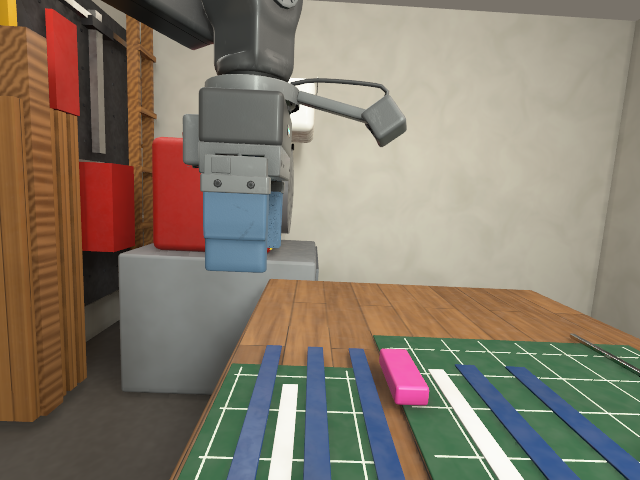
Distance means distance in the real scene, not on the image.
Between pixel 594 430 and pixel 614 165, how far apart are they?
358.8cm

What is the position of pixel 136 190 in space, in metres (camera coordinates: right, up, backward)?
(-1.444, 0.390, -2.850)

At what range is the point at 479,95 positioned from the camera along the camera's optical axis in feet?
10.723

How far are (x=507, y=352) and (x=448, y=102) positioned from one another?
9.024 feet

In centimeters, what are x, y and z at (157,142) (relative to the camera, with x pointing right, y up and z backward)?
(-91.4, 54.8, -203.6)

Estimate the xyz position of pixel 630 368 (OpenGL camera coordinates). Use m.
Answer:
(0.868, -0.359, -1.012)

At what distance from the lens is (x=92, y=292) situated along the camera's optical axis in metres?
2.575

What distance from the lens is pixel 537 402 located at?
835 mm

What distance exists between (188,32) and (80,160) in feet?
8.080

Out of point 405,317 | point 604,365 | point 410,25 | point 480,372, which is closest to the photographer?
point 480,372

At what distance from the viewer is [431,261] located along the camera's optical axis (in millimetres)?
3463

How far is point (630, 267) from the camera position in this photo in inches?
124.01

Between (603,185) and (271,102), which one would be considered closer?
(271,102)

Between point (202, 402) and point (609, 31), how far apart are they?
4417 millimetres

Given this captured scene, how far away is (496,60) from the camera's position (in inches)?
127.21

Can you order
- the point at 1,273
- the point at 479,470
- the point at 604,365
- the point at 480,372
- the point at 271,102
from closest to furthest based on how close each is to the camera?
the point at 271,102 → the point at 479,470 → the point at 480,372 → the point at 604,365 → the point at 1,273

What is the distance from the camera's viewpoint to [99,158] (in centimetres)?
258.4

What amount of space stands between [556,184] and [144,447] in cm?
377.8

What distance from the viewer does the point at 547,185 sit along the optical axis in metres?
3.388

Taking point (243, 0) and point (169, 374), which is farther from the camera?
point (169, 374)

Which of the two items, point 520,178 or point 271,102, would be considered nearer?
point 271,102

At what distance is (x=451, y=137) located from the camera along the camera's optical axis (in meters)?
3.313

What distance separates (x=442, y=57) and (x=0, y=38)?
10.057 feet
